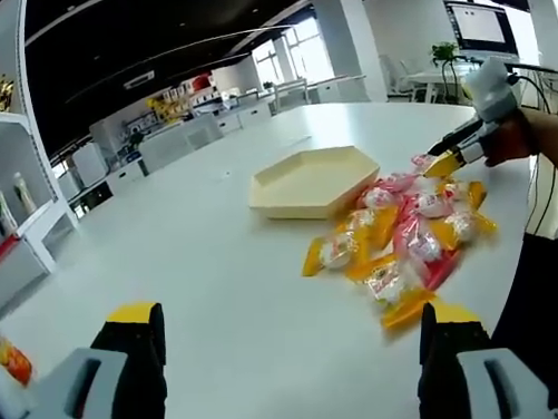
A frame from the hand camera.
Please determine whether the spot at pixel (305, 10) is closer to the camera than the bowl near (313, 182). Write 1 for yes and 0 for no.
0
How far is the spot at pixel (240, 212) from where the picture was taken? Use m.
0.40
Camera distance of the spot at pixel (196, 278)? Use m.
0.28
